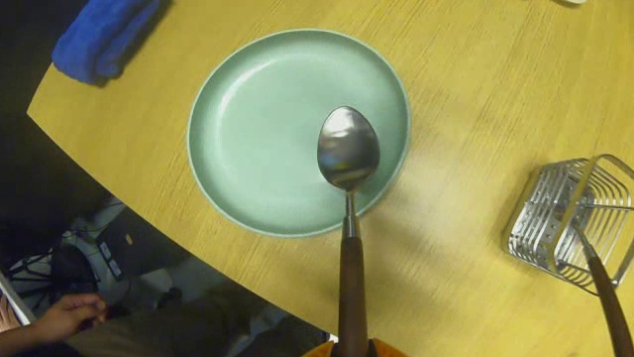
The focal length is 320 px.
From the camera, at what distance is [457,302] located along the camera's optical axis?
256mm

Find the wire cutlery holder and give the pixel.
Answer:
(579, 217)

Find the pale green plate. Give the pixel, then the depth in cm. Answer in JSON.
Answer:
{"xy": [269, 135], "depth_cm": 30.3}

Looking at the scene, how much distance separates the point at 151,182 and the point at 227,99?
0.139m

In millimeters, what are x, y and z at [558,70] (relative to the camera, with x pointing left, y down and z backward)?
(-241, -140, -252)

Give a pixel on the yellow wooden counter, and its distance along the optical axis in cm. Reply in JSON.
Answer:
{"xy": [469, 75], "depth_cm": 27.3}

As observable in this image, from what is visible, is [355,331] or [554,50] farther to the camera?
[554,50]

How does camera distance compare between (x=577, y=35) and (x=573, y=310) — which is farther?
(x=577, y=35)

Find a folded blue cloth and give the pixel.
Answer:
[113, 26]

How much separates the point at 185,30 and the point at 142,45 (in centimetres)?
7.7

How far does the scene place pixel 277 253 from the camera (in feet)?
0.983

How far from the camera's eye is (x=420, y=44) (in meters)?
0.287

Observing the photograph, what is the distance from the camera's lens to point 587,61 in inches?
9.56

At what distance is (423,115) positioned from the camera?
11.02 inches

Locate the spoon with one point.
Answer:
(350, 225)

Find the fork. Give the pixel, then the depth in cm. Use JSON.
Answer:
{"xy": [605, 299], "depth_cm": 13.0}

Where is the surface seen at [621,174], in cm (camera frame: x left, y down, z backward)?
(-30.7, -2.0, -22.4)

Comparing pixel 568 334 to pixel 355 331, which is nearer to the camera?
pixel 355 331

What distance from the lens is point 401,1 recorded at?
0.969 ft

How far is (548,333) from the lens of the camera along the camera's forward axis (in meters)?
0.227

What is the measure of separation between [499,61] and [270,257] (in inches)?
12.44

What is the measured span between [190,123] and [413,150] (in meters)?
0.211

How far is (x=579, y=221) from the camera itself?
22.5 cm
